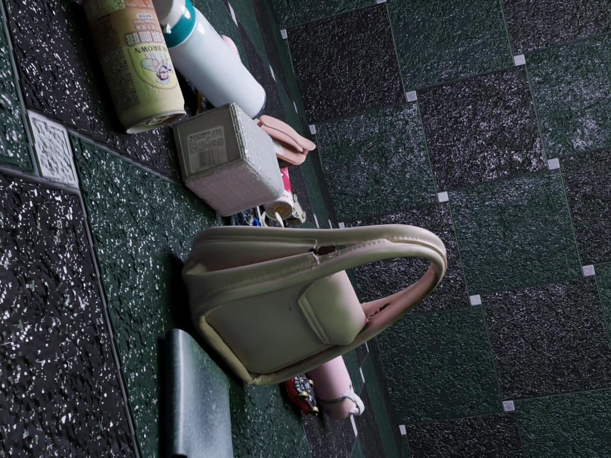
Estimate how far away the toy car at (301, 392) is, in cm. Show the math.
Opposite edges: (297, 376), (308, 415)
Physical span ≈ 5.7 cm
Span in the image = √((308 − 297)² + (415 − 376)²) = 41 px
Focal length ≈ 580 px
Distance = focal length × physical span ÷ span in the image = 580 × 5.7 ÷ 41 = 80.6 cm
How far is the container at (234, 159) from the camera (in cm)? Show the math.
Opposite edges: (211, 109), (243, 211)
Physical span ≈ 12.2 cm
Span in the image = √((243 − 211)² + (211 − 109)²) = 107 px
Distance = focal length × physical span ÷ span in the image = 580 × 12.2 ÷ 107 = 66.1 cm
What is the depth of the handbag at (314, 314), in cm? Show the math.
Opposite edges: (182, 270), (446, 270)
Physical span ≈ 25.1 cm
Span in the image = 446 − 182 = 264 px
Distance = focal length × physical span ÷ span in the image = 580 × 25.1 ÷ 264 = 55.1 cm
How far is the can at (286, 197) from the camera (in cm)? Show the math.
Opposite edges: (280, 167), (282, 220)
Physical span ≈ 9.6 cm
Span in the image = √((282 − 280)² + (220 − 167)²) = 53 px
Distance = focal length × physical span ÷ span in the image = 580 × 9.6 ÷ 53 = 105.1 cm
